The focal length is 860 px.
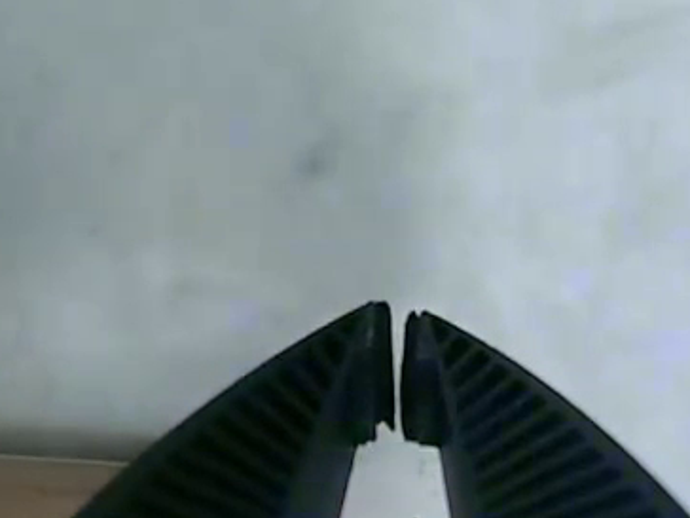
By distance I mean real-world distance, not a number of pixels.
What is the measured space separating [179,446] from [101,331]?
0.203ft

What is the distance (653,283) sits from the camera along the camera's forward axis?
138 mm

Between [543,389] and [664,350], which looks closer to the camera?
[543,389]

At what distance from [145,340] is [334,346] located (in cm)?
4.9

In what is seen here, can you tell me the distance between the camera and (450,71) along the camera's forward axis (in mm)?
130

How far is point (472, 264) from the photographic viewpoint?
0.142m

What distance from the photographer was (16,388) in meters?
0.161

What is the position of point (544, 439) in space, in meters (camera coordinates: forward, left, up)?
(0.098, -0.023, -0.020)

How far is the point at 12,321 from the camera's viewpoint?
15.6 centimetres

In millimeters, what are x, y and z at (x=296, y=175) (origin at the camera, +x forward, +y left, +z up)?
(141, 8, 14)

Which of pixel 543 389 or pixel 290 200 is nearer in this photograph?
pixel 543 389

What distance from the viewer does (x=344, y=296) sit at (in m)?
0.147

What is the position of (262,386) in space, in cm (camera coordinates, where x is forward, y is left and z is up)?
(11.1, 1.0, -1.6)

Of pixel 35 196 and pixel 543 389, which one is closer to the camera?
pixel 543 389

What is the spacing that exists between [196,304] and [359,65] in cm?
5.1

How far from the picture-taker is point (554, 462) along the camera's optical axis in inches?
3.73

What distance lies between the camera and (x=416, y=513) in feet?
0.526

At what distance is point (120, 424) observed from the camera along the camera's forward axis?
0.162 metres

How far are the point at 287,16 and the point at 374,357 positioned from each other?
0.054m

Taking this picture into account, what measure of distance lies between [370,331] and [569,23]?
0.054 m
